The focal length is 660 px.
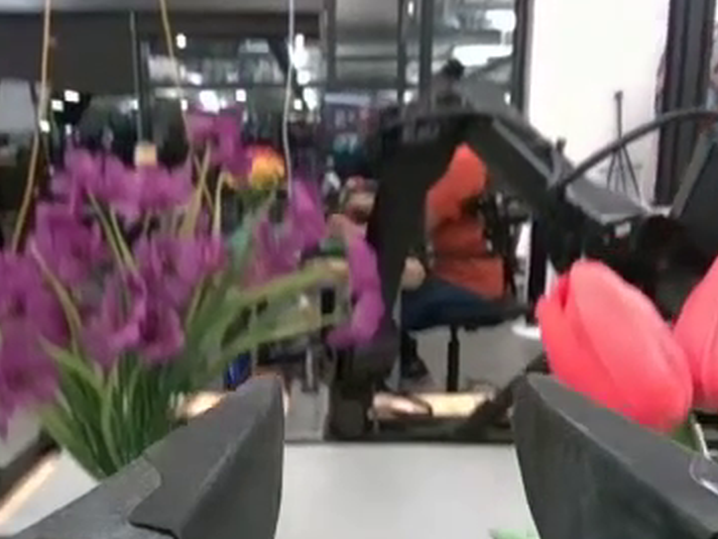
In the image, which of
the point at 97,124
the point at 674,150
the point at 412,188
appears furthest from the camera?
the point at 97,124

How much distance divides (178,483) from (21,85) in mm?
4690

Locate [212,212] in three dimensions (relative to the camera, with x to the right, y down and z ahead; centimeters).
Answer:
(-8.3, -3.2, 37.1)

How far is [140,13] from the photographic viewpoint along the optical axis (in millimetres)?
4265

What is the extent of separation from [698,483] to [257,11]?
469.4 cm

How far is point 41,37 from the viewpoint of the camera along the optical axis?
419.1 centimetres

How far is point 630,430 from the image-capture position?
8.3 cm

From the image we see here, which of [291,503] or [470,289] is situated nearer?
[291,503]

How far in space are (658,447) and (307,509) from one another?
61.5 cm

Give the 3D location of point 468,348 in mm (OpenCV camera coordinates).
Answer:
(475, 344, 2849)

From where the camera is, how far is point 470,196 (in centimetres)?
239.6

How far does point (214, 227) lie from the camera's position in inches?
14.42

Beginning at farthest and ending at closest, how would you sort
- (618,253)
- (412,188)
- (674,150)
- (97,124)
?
(97,124) > (674,150) > (412,188) > (618,253)

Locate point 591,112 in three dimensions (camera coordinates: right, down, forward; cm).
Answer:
(164.8, -111.3, 471.6)

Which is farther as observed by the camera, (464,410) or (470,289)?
(470,289)

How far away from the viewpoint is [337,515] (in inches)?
24.98

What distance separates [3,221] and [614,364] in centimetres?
453.9

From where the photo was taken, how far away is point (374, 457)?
75.2 centimetres

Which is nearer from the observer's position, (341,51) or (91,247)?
(91,247)

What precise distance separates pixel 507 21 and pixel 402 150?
4760 mm

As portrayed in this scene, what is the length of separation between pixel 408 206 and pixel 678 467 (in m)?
0.577

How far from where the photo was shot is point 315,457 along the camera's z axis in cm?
74.9

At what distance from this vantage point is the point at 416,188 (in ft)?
2.065
